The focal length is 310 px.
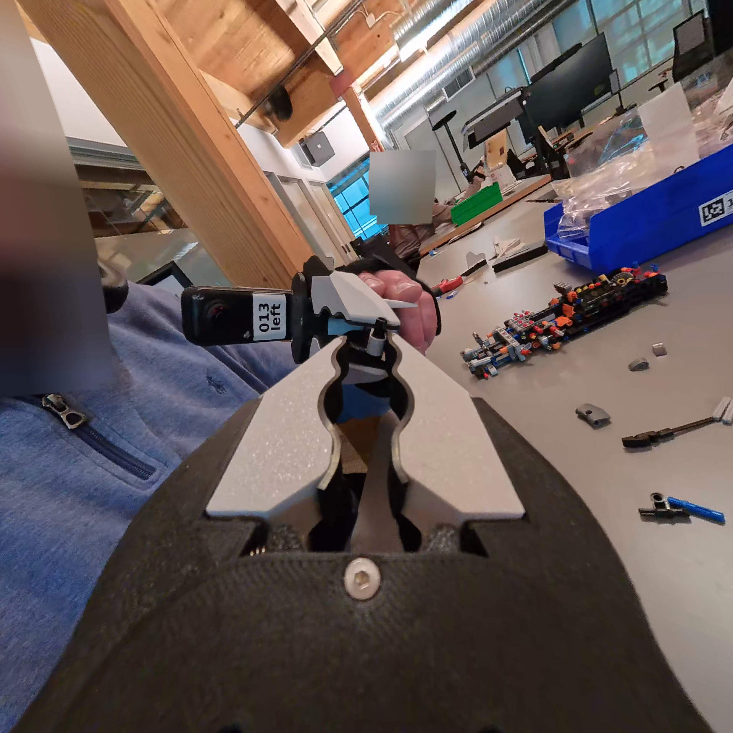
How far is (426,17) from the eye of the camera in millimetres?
3426

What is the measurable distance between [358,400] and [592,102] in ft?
21.180

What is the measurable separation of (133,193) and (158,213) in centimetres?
36.7

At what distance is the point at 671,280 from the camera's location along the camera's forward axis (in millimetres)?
389

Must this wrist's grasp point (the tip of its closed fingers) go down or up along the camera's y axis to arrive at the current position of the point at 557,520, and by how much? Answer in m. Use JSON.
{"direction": "down", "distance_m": 0.046}

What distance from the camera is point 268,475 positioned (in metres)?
0.070

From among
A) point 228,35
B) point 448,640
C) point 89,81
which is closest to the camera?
point 448,640

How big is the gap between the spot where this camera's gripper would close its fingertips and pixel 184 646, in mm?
125

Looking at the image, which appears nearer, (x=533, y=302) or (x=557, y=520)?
(x=557, y=520)

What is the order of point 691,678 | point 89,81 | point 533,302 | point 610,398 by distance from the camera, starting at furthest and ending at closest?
point 89,81 → point 533,302 → point 610,398 → point 691,678

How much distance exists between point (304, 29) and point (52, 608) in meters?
4.692

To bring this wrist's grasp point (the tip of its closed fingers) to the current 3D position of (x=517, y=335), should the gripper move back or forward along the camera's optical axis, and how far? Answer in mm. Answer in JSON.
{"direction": "forward", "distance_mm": 277}

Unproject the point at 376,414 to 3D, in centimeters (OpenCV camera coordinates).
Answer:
(1.3, 6.4, 41.2)

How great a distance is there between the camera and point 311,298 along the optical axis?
22.7cm

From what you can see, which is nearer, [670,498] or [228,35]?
[670,498]

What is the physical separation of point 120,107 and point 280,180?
14.692ft

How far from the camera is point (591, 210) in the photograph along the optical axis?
518 millimetres

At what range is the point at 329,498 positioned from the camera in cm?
7.3

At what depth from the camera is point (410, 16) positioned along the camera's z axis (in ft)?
11.292

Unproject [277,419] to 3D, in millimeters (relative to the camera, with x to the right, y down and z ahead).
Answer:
(-25, 15, 85)

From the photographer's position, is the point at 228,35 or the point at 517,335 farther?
the point at 228,35

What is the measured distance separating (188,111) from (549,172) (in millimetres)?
4448

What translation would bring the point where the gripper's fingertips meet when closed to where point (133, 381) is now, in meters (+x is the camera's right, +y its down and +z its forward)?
(-0.223, 0.030, 0.142)

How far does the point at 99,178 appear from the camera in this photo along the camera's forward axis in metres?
2.649

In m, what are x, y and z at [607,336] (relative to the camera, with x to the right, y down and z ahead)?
(0.289, -0.036, 0.368)

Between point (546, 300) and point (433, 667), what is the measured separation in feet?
1.942

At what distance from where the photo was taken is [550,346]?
399 millimetres
